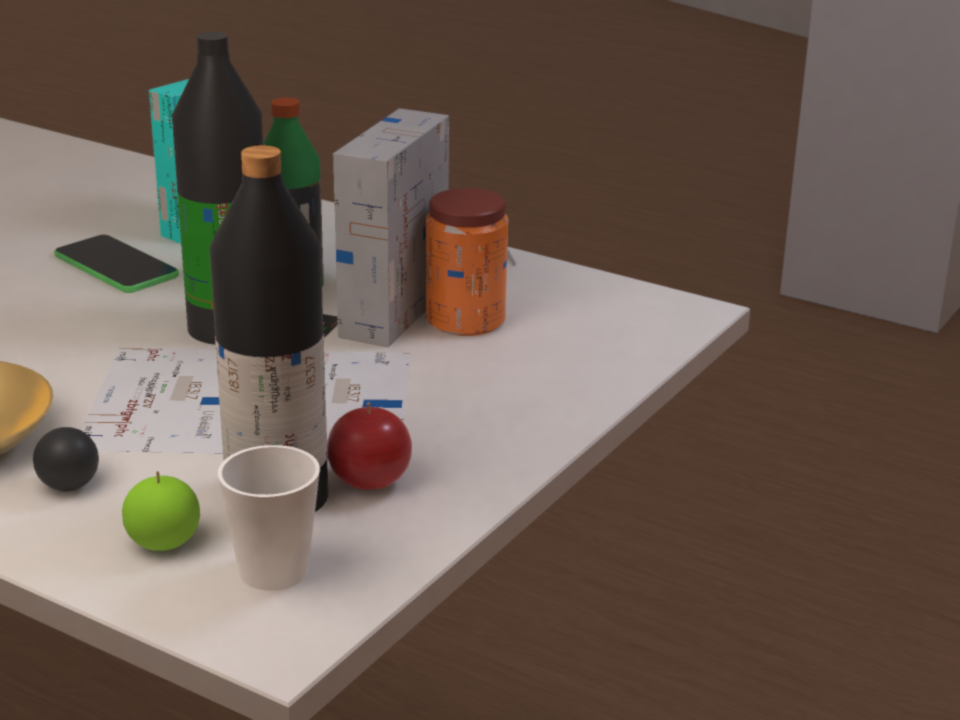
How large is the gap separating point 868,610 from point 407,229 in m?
1.099

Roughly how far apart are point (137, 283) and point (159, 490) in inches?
20.83

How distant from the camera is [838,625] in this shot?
2.305m

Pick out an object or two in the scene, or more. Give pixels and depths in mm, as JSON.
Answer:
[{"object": "phone", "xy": [116, 263], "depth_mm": 1785}, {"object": "bottle", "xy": [269, 319], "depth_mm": 1237}]

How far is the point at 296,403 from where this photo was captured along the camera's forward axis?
4.195 feet

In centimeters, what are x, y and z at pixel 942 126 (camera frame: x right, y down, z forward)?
(88.9, -44.9, 303.0)

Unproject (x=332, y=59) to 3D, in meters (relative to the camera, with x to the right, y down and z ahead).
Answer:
(-0.460, -0.937, 4.916)

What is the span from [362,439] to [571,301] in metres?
0.466

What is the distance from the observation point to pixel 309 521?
4.007 feet

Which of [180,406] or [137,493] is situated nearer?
[137,493]

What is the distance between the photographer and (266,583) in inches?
48.41

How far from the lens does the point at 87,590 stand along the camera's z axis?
1230mm

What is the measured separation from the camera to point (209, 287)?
5.226ft

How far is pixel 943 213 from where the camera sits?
3.095 metres

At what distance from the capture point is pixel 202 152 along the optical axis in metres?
1.529

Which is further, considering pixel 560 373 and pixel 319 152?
pixel 319 152

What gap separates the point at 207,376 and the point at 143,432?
0.399 feet

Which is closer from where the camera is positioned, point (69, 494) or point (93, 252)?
point (69, 494)
